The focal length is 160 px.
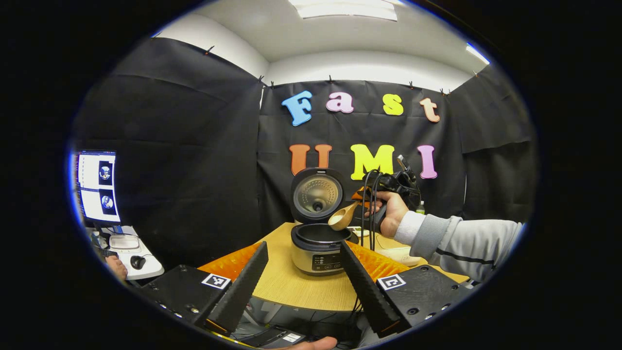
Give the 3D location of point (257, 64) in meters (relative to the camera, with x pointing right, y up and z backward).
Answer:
(-0.766, 1.813, -1.557)

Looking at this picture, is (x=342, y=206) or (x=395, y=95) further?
(x=395, y=95)

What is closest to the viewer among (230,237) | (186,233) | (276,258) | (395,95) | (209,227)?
(276,258)

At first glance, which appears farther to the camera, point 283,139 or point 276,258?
point 283,139

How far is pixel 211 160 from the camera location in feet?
2.676

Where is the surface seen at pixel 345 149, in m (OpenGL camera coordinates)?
(0.256, 0.220, -1.117)

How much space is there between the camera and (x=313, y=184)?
57.7cm

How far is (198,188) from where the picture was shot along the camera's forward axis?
2.428 feet

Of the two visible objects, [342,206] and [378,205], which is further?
[342,206]

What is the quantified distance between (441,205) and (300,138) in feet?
4.323

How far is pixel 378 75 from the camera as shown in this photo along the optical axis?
1.101 m

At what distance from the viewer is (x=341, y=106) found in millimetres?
1129

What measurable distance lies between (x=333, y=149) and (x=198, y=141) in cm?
93.1

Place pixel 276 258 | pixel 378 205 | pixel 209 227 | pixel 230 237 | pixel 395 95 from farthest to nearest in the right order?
pixel 395 95 > pixel 230 237 > pixel 209 227 > pixel 276 258 > pixel 378 205

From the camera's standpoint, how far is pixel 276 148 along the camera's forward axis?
116.7cm

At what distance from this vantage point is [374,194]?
0.317 m

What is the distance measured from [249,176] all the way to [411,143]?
128.7 centimetres

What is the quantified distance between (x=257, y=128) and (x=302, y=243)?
1.074 metres

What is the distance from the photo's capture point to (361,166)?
108.9cm

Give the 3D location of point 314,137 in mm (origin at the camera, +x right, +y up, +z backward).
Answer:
(25, 333, -1158)

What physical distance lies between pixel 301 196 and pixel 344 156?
65.4 cm

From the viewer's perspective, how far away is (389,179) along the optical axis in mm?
347

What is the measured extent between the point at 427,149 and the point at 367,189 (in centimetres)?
102.9
